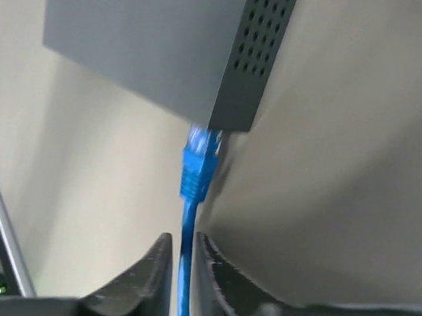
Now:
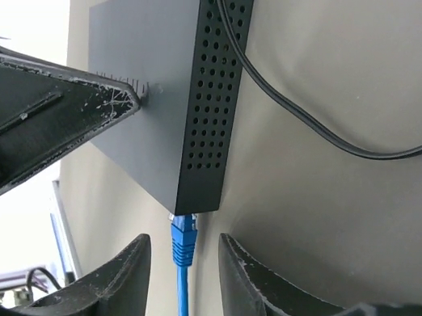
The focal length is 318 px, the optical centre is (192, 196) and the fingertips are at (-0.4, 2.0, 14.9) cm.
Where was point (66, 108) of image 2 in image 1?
out of view
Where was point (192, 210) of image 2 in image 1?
[226, 125]
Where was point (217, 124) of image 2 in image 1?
[275, 13]
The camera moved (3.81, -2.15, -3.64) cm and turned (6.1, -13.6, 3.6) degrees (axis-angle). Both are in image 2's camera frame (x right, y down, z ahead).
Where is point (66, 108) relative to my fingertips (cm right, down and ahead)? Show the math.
Match in image 1: out of view, so can't triangulate
Estimated depth ≈ 14.9 cm
Right of the camera = (x - centre x) · depth / focal length = (66 - 192) · 14.9 / 318 = -5.9 cm
Down from the camera = (y - centre y) · depth / focal length = (108 - 196) · 14.9 / 318 = -4.1 cm
From the fingertips = (right, down, depth) - fingertips = (-5.9, -4.1, 14.9) - (-0.4, 2.0, 14.9) = (-5.5, -6.1, 0.0) cm
Between the fingers? no
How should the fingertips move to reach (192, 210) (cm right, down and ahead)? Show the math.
Match in image 1: (226, 125)
Lens distortion: small
Corrected for the turn = (226, 125) rotated by (-6.1, 13.6, -3.6) degrees = (301, 153)
Parallax in x = 301 - 192 = 109 px
Pixels from centre = 301 - 192 = 109 px
Depth = (focal length · move right - pixels from centre · move ahead) / parallax = (318 · 3.81 - 109 · (-3.64)) / 109 = (1211.58 - (-396.76)) / 109 = 1608.34 / 109 = 14.8 cm
Right of the camera = (x - centre x) · depth / focal length = (192 - 192) · 14.8 / 318 = 0.0 cm
Down from the camera = (y - centre y) · depth / focal length = (210 - 196) · 14.8 / 318 = 0.7 cm
From the fingertips = (right, down, depth) - fingertips = (0.0, 0.7, 14.8) - (-0.4, 2.0, 14.9) = (0.4, -1.3, -0.1) cm
Between the fingers? maybe
